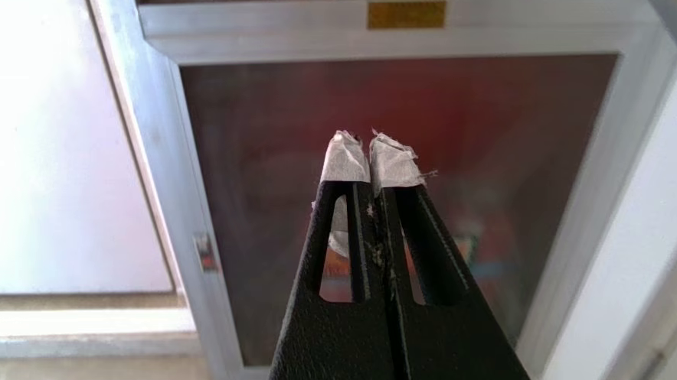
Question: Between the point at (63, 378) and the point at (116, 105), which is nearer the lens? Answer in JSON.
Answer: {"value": "point at (116, 105)"}

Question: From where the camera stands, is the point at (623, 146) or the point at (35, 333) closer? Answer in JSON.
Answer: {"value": "point at (623, 146)"}

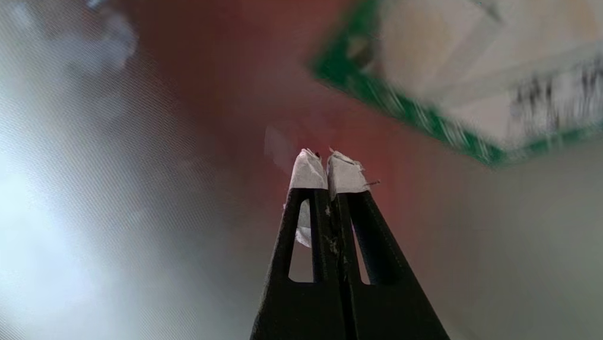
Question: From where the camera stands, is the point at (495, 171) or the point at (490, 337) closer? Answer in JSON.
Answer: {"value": "point at (495, 171)"}

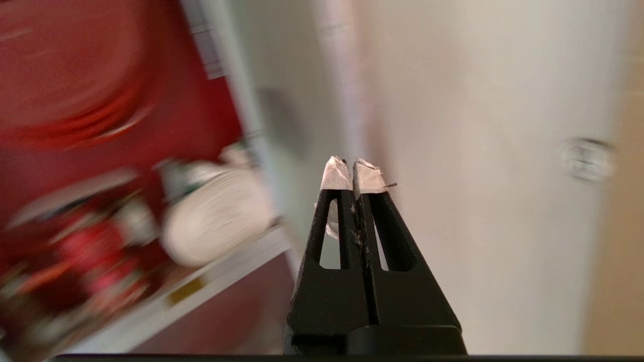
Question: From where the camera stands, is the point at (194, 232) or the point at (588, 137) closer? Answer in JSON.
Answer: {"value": "point at (588, 137)"}

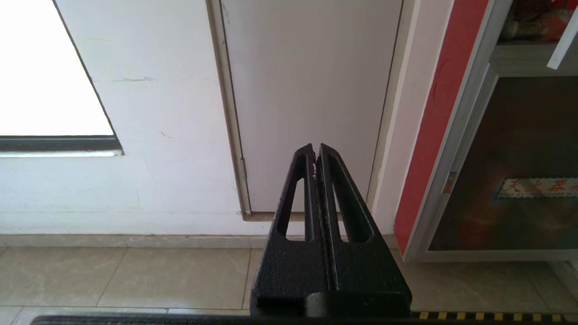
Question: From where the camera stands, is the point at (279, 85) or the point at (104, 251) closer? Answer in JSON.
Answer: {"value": "point at (279, 85)"}

